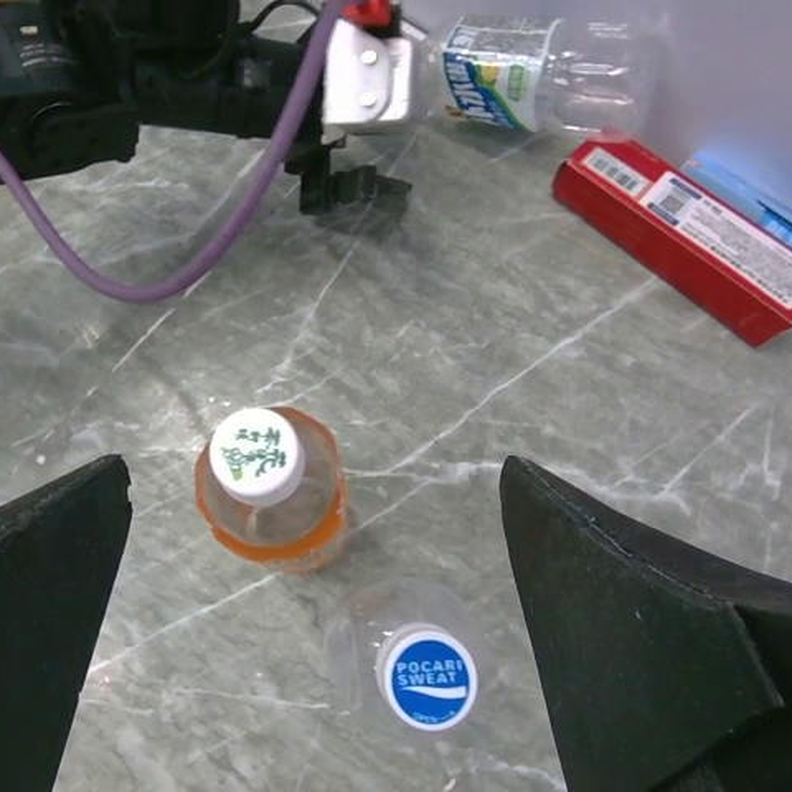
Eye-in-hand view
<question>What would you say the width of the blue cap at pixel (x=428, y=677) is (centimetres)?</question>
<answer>3.3 centimetres</answer>
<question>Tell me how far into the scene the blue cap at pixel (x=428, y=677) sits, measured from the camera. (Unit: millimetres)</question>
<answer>200 millimetres</answer>
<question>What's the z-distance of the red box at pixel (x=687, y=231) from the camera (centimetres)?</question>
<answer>43.8 centimetres</answer>
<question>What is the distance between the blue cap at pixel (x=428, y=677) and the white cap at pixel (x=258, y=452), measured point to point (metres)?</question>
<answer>0.088 metres</answer>
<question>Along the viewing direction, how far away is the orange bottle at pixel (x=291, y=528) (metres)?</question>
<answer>0.237 metres</answer>
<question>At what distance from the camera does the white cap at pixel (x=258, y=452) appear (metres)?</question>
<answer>0.210 metres</answer>
